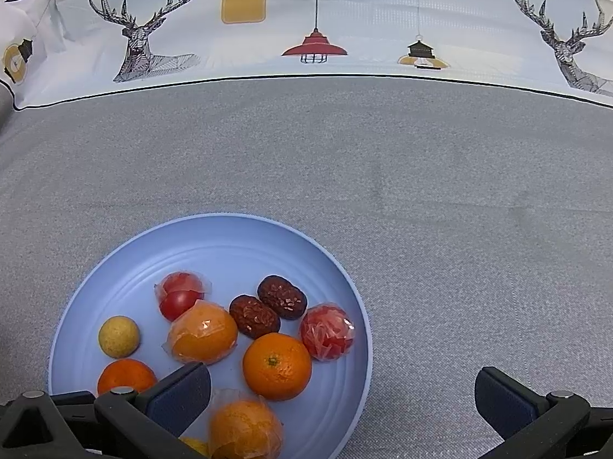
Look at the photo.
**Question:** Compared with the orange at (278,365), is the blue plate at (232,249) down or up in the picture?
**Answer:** up

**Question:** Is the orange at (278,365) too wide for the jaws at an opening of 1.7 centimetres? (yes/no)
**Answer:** yes

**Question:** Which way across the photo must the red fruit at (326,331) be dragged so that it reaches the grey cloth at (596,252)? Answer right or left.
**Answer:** right

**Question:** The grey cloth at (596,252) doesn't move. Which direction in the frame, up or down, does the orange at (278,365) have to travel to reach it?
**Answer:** up

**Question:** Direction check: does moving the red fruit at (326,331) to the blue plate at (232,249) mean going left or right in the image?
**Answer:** left

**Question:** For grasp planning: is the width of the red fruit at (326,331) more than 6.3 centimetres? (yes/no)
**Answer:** no

